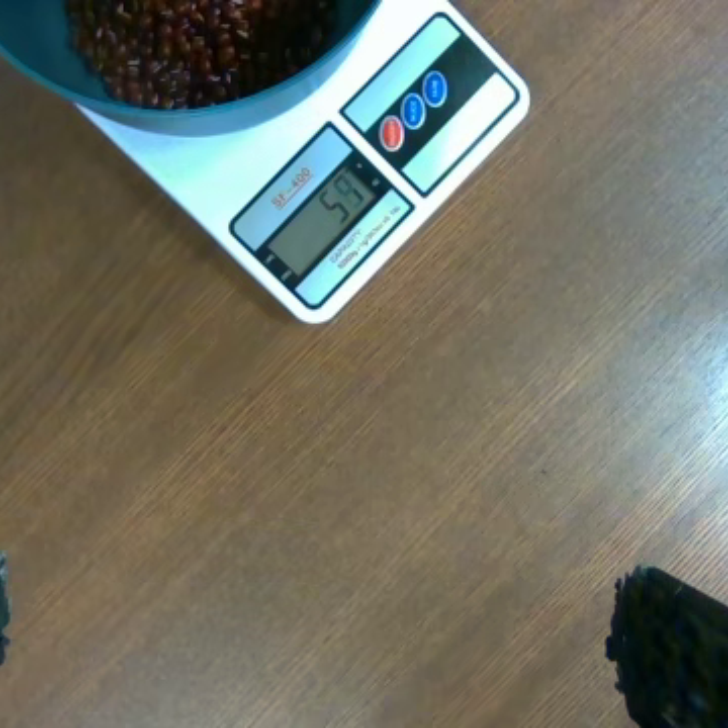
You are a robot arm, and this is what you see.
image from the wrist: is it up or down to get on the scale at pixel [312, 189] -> up
